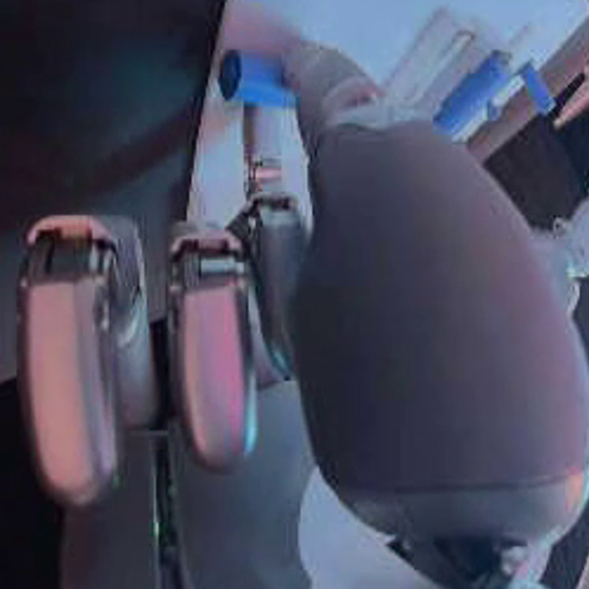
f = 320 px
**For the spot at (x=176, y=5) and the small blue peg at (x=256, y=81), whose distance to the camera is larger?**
The small blue peg at (x=256, y=81).

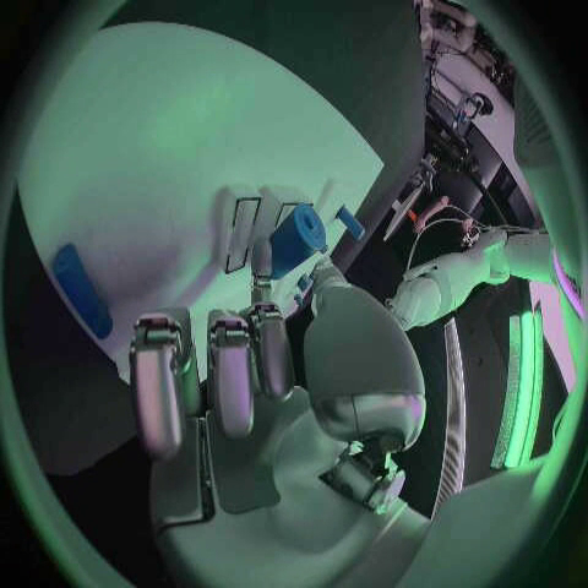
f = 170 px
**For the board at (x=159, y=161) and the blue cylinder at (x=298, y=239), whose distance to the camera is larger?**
The blue cylinder.

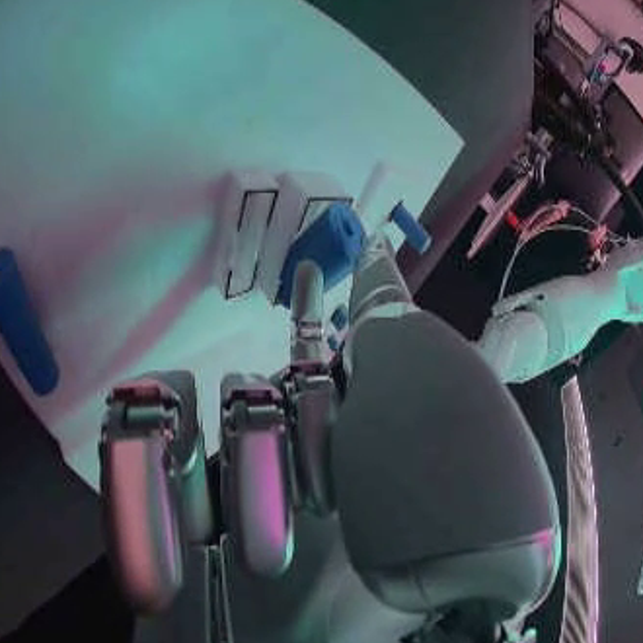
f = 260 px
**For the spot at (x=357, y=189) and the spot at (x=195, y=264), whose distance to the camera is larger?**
The spot at (x=357, y=189).

